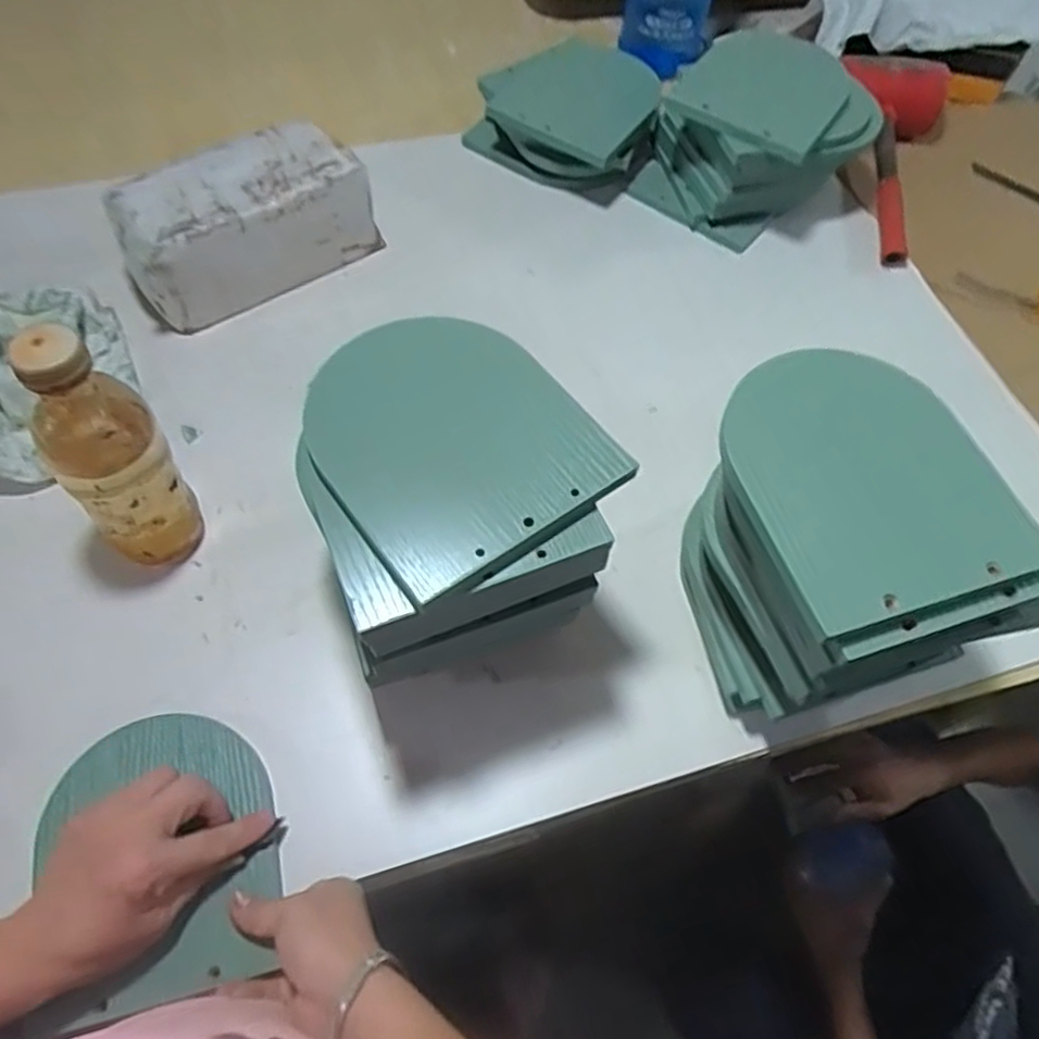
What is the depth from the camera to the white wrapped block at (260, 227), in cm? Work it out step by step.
Edges: (126, 270), (368, 176)
True size across the view ≈ 24.6 cm
Size in pixels = √((368 − 126)² + (270 − 176)²) = 260 px
Focal length ≈ 750 px
Distance from the camera = focal length × true size ÷ size in pixels = 750 × 24.6 ÷ 260 = 71.0 cm
